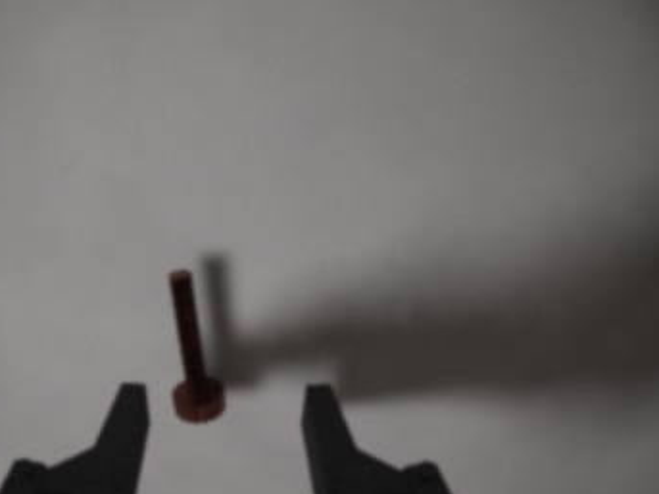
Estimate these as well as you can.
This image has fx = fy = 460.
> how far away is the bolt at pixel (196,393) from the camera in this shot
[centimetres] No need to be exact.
11 cm
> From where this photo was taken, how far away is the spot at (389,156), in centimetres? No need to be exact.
10 cm
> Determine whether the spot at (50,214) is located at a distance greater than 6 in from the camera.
no
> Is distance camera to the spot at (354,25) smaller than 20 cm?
yes
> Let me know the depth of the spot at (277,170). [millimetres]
102 mm
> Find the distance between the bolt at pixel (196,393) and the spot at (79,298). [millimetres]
43 mm
